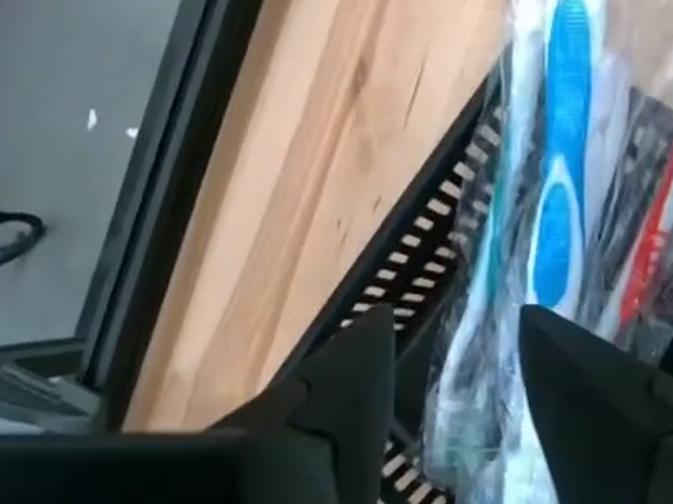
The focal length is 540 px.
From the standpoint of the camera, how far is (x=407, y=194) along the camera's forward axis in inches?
6.15

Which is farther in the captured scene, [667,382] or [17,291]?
[17,291]

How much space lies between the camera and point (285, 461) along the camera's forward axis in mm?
47

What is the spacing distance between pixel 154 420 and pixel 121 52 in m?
1.52

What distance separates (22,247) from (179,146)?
164.7 cm

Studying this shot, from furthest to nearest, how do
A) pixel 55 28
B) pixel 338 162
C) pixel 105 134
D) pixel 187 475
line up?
pixel 55 28 > pixel 105 134 > pixel 338 162 > pixel 187 475

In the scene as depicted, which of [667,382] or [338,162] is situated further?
[338,162]

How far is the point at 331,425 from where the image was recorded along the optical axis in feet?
0.20

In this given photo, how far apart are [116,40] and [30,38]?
1.229ft

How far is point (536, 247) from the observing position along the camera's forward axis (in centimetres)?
12.5

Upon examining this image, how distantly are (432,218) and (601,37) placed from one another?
0.07 metres

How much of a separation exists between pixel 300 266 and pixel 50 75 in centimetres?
176.1

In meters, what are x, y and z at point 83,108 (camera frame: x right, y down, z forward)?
(-0.712, -0.411, 1.622)

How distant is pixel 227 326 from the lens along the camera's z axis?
0.26 metres

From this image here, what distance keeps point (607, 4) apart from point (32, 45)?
2.00m

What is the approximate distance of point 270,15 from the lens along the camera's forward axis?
0.26 metres

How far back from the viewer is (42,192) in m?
1.69

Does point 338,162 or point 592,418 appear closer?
point 592,418

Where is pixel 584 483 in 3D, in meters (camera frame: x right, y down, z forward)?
(0.036, 0.033, 0.073)

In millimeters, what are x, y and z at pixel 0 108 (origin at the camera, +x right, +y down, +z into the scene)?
(-1038, -452, 1812)

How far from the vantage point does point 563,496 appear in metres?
0.08

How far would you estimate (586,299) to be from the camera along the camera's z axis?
0.12m

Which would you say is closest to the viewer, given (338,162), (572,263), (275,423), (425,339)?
(275,423)
